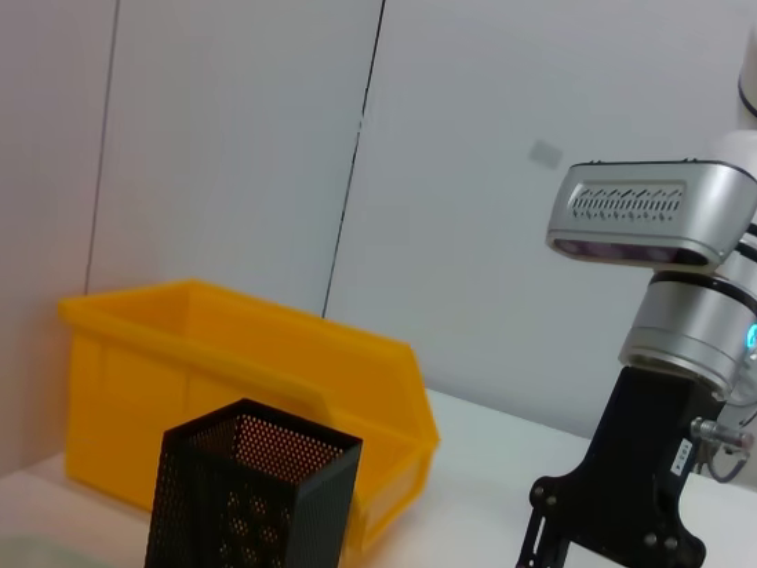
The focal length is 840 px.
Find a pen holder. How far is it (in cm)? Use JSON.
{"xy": [251, 530], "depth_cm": 36.8}
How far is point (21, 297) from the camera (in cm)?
50.0
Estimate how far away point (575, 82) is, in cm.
81.0
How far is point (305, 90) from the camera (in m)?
0.755
